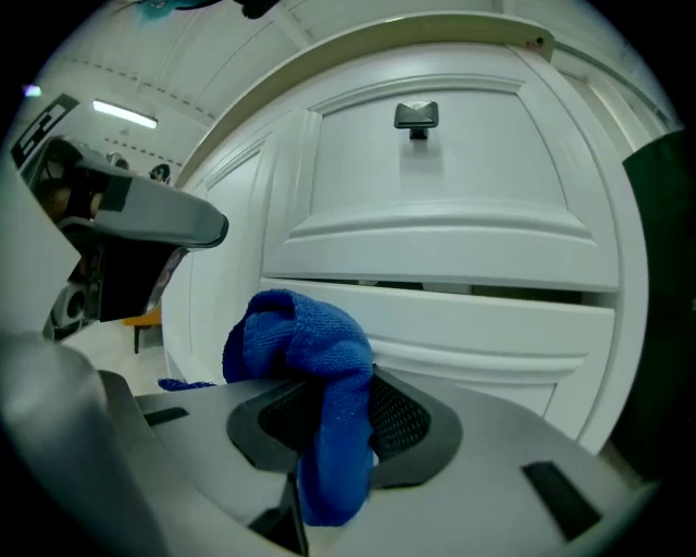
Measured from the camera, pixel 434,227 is 8.6 cm away.
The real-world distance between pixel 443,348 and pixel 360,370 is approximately 4.7 cm.
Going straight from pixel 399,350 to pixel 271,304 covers 8.2 cm.
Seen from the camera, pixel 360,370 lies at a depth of 8.0 cm.
